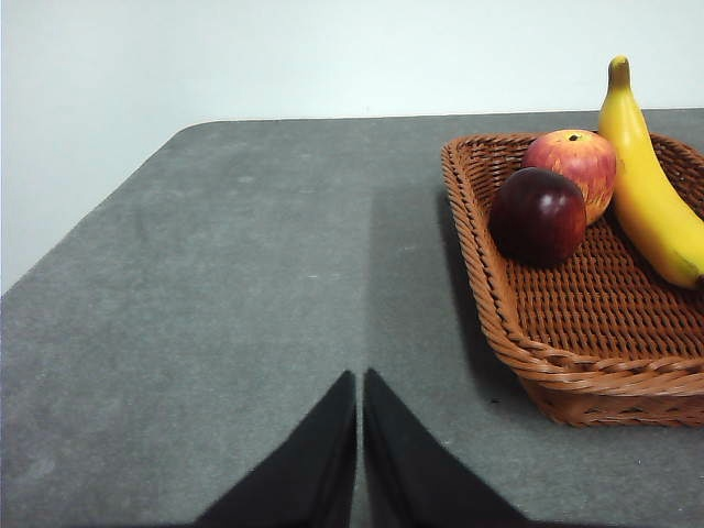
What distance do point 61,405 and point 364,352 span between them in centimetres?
17.2

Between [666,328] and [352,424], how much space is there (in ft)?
0.869

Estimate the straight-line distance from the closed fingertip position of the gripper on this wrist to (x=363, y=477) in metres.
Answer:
0.131

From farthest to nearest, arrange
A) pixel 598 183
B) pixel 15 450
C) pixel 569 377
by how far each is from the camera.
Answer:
1. pixel 598 183
2. pixel 15 450
3. pixel 569 377

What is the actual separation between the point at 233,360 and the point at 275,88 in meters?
0.488

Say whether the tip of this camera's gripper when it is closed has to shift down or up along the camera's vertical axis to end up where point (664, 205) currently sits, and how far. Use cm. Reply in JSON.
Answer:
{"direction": "up", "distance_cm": 7.0}

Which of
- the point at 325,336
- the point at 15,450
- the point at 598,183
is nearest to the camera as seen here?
the point at 15,450

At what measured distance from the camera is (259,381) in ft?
0.943

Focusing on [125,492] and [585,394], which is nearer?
[585,394]

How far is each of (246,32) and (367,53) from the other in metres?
0.159

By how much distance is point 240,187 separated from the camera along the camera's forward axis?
519 millimetres

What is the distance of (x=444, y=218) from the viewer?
443 mm

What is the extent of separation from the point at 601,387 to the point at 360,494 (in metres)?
0.115

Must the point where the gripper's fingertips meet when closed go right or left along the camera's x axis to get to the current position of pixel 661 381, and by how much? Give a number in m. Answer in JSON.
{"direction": "right", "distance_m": 0.125}

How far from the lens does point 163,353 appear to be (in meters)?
0.309

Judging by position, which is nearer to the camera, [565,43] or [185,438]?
[185,438]

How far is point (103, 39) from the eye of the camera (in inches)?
25.94

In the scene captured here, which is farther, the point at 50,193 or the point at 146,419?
the point at 50,193

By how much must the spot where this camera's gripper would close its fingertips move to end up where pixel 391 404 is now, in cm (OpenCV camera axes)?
(0.5, -0.1, -2.2)

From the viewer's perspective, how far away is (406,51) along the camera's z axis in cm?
66.2

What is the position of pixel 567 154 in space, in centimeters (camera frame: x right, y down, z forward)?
(15.1, -8.0, 36.5)

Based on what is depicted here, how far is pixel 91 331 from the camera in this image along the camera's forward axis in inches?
12.94

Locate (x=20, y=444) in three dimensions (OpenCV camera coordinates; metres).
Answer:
(-0.174, 0.092, 0.256)

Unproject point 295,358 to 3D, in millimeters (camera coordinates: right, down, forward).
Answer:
(-39, 56, 302)

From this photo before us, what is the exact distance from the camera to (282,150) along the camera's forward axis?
24.40 inches

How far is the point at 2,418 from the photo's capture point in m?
0.270

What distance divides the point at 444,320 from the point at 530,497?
0.125 m
